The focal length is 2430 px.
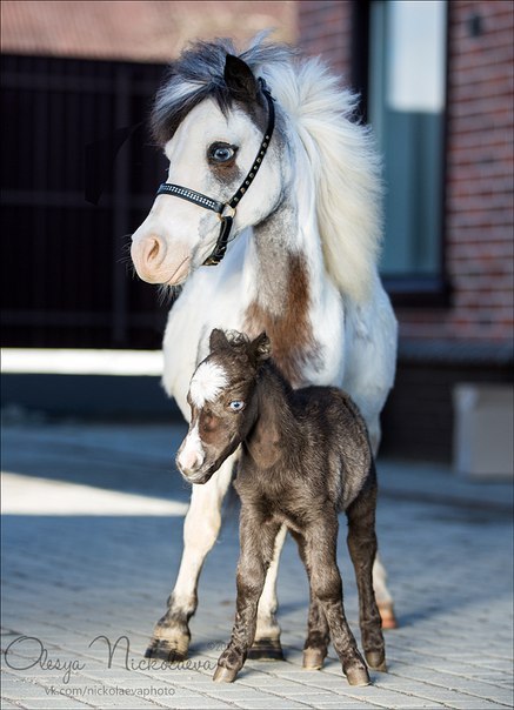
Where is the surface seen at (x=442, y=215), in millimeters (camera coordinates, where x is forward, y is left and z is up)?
(22390, -1713, 1285)

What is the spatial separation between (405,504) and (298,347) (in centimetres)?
957

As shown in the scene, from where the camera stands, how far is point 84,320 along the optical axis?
34.5m

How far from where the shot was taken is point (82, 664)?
9656 mm

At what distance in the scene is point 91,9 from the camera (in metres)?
38.1

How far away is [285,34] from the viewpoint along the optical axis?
34.5 meters

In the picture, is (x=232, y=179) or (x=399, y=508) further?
(x=399, y=508)

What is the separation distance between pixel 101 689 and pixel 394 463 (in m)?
13.5

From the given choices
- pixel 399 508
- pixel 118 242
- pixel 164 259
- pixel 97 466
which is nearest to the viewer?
pixel 164 259

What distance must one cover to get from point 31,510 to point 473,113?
611 cm

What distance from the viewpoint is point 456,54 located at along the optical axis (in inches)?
869

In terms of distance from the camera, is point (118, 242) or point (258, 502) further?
point (118, 242)

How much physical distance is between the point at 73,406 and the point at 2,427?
2.92m

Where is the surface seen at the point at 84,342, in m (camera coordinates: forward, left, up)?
(34.32, 2.44, 0.17)

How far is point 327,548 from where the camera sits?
8.40m

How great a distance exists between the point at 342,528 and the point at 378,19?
8.05 m

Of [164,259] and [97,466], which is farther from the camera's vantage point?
[97,466]

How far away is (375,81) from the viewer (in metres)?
23.9

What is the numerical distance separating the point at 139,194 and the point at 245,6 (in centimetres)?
457

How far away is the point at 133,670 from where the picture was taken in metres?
9.54

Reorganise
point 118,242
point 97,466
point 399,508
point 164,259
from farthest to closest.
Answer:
1. point 118,242
2. point 97,466
3. point 399,508
4. point 164,259

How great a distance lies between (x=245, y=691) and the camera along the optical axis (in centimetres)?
891

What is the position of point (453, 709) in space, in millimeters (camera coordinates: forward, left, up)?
(8599, -695, -1255)
